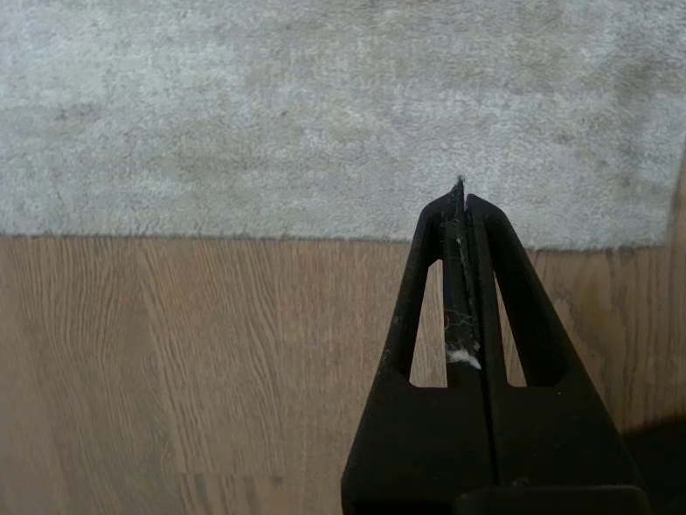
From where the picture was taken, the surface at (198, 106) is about forty-nine centimetres away.
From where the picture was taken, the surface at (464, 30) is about forty-three centimetres away.
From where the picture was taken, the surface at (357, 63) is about forty-five centimetres away.
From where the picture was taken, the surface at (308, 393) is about sixty centimetres away.
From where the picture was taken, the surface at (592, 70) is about forty-two centimetres away.
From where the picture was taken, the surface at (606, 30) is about forty-one centimetres away.
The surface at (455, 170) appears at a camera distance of forty-seven centimetres.
